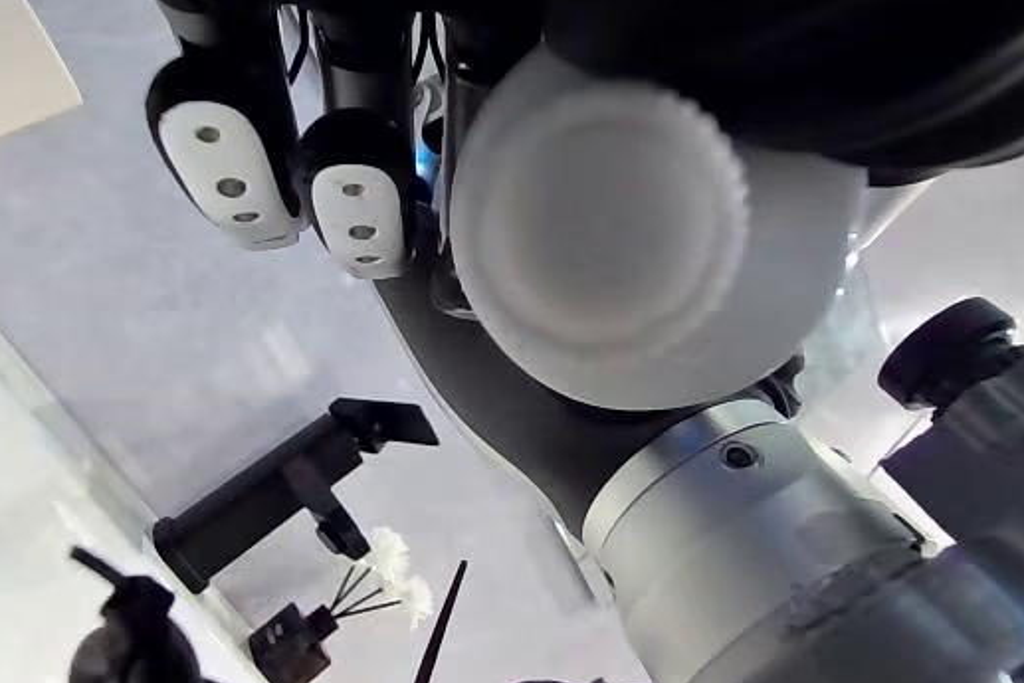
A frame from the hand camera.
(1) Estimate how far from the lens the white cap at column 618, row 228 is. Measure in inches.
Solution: Around 2.6 inches.
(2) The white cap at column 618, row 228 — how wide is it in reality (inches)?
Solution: About 1.8 inches across.
